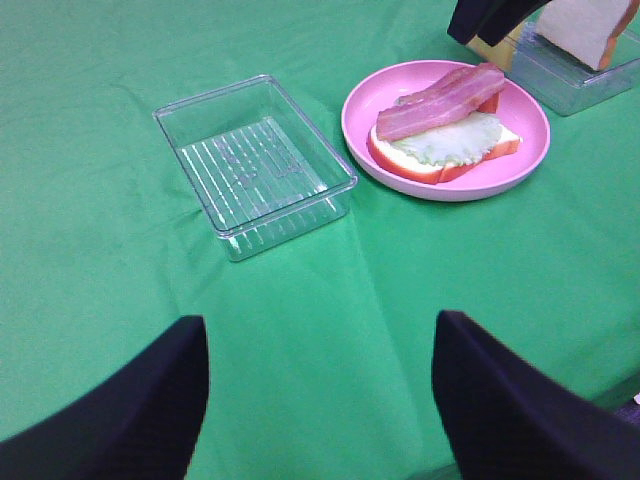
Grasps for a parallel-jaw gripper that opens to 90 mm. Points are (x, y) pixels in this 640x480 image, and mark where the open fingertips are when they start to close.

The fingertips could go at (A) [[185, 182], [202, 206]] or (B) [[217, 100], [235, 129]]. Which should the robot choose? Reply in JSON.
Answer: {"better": "B", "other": "too_narrow"}

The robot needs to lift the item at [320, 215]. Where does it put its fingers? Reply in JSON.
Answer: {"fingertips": [[174, 201], [212, 187]]}

